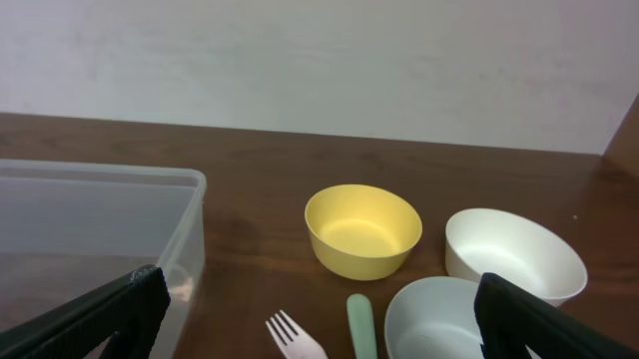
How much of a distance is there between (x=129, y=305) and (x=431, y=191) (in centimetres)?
44.8

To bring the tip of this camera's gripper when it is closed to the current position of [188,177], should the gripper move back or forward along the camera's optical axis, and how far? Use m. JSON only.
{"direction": "forward", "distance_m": 0.189}

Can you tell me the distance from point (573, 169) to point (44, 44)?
92.3cm

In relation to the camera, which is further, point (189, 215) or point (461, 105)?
point (461, 105)

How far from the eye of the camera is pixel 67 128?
0.56 m

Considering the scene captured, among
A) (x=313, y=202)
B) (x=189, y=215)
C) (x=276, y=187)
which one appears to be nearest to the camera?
(x=189, y=215)

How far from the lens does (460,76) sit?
1.817ft

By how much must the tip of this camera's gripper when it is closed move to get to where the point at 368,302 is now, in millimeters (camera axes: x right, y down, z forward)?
(48, 78, 198)

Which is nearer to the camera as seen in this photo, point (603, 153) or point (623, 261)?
point (623, 261)

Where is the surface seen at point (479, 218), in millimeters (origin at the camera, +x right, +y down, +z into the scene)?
(180, 45, 356)

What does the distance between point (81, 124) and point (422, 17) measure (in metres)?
0.62

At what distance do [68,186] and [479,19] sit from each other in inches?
23.17

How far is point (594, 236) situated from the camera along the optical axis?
0.40 m

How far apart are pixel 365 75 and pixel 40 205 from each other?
47.1cm

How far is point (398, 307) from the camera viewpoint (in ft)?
0.84

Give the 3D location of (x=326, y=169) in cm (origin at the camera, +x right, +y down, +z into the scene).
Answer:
(1.6, -1.4, 50.6)

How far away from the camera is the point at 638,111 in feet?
1.87

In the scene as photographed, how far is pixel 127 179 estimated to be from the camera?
28.6cm

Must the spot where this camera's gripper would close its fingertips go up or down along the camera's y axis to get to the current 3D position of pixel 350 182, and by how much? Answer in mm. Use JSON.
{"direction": "up", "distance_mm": 28}

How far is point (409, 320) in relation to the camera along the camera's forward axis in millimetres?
270

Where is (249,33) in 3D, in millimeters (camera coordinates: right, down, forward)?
(-107, -230, 512)

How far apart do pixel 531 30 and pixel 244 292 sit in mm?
580

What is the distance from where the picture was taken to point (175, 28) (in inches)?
19.97

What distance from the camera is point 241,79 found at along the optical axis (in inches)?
21.67

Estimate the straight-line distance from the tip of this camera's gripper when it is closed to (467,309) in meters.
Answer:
0.23

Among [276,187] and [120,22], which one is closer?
[276,187]

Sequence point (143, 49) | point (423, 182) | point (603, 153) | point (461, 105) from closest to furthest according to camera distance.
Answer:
point (423, 182) < point (143, 49) < point (461, 105) < point (603, 153)
